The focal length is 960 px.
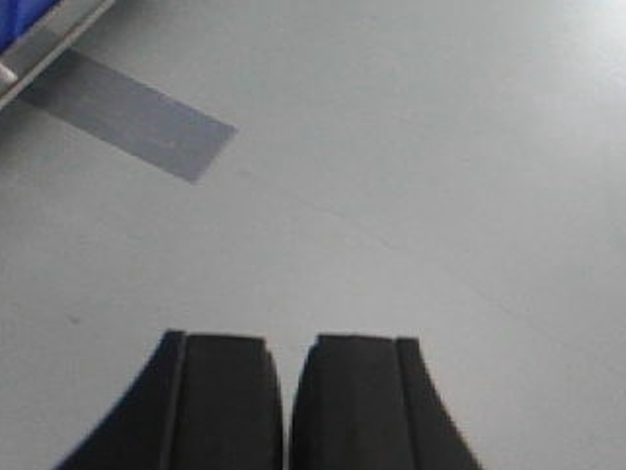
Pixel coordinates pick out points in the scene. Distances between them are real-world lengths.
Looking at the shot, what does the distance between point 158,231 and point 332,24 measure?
574mm

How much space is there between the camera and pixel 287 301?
1.301 metres

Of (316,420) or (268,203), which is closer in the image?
(316,420)

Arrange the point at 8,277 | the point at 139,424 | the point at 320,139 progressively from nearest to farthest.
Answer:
the point at 139,424, the point at 8,277, the point at 320,139

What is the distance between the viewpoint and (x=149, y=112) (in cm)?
153.7

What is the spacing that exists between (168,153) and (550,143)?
680mm

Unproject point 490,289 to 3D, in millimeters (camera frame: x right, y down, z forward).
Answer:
(267, 82, 1466)

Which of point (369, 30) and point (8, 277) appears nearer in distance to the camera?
point (8, 277)

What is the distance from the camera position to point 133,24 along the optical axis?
1.614 metres

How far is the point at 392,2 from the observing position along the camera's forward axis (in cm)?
179.6

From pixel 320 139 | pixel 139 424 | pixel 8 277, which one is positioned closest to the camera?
pixel 139 424

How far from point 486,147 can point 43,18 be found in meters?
0.905

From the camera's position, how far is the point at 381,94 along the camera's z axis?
165.2 cm

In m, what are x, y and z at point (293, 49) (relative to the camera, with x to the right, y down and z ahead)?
(-0.034, -0.330, 1.689)

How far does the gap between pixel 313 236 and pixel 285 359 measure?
0.196m

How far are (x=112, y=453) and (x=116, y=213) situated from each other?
130.7 cm

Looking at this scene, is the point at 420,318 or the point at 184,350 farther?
the point at 420,318

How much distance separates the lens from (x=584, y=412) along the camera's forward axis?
1367mm

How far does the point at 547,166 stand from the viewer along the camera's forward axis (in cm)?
164.2

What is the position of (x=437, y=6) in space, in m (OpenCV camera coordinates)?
(0.238, -0.436, 1.821)

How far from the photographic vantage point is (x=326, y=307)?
4.248ft

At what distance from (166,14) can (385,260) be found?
2.026 ft

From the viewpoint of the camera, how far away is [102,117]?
4.929ft
